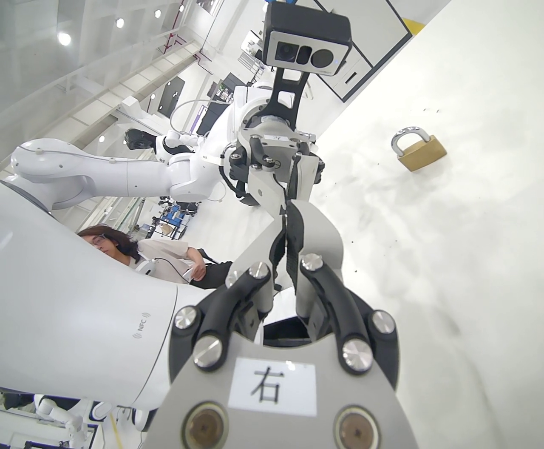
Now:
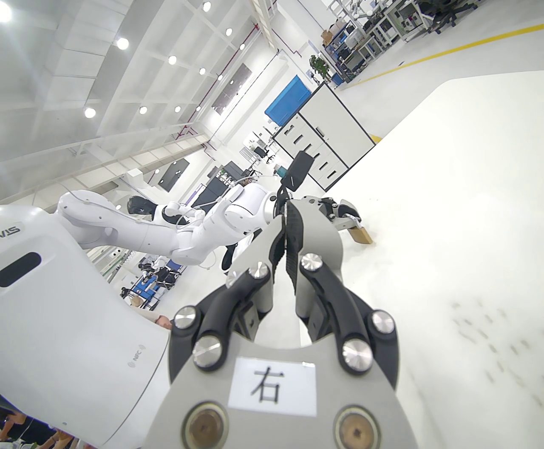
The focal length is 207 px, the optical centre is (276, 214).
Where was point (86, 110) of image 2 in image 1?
[59, 37]
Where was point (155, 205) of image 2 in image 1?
[154, 136]
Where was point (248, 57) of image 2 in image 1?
out of view
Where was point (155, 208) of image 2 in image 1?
[154, 140]
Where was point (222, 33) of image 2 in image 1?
out of view
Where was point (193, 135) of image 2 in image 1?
[181, 45]
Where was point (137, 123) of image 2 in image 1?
[118, 40]
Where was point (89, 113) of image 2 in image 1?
[64, 40]
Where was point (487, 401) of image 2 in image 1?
out of view
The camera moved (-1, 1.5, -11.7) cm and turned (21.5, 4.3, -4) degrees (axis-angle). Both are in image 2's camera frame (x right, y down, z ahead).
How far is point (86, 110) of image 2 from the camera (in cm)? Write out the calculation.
Match in image 1: (59, 37)
Lens distortion: too large to triangulate
Estimated depth ≈ 313.3 cm
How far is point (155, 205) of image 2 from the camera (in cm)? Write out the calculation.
Match in image 1: (154, 136)
Lens distortion: too large to triangulate
Estimated depth ≈ 170.7 cm
